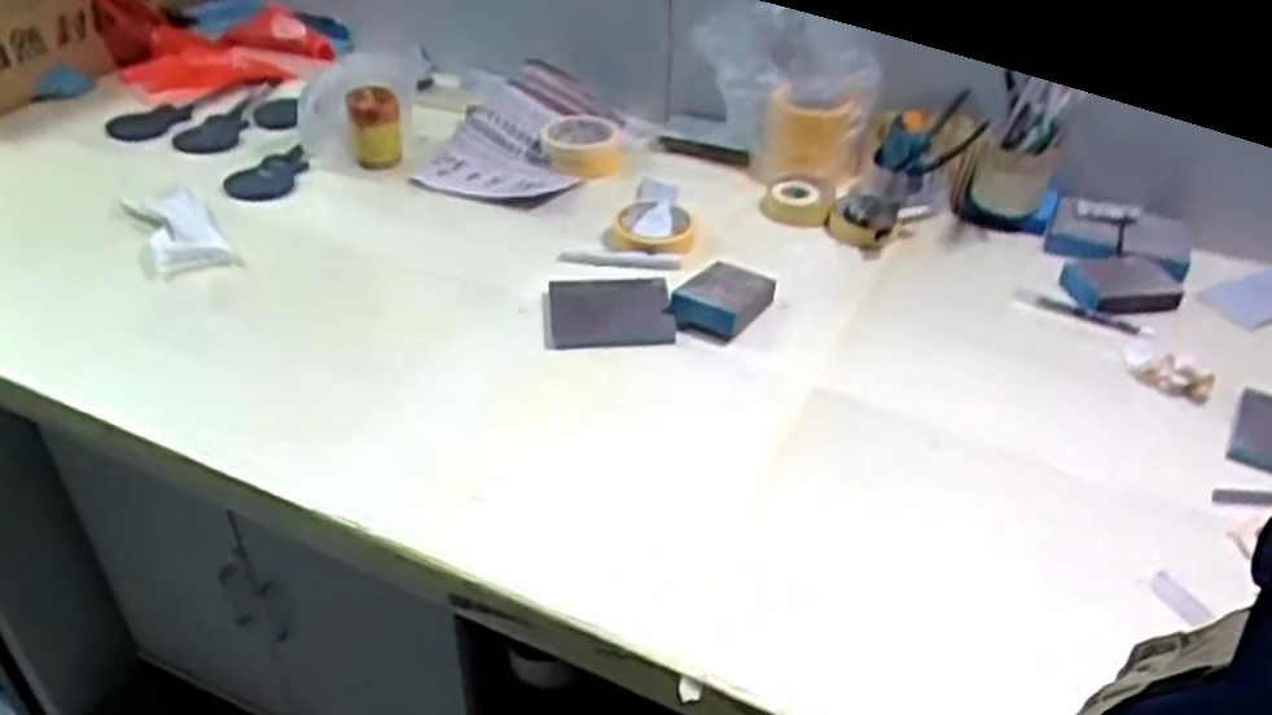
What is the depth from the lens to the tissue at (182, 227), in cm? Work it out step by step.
Opposite edges: (145, 270), (234, 249)
True span across the view: about 9.6 cm
Span in the image = sqrt((234 - 145)^2 + (270 - 249)^2) = 91 px
Focal length: about 1030 px
Depth = focal length * true span / span in the image = 1030 * 9.6 / 91 = 108.7 cm
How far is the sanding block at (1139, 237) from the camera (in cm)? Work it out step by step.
Opposite edges: (1052, 221), (1191, 251)
True span across the view: about 14.6 cm
Span in the image = sqrt((1191 - 1052)^2 + (251 - 221)^2) = 142 px
Depth = focal length * true span / span in the image = 1030 * 14.6 / 142 = 105.9 cm
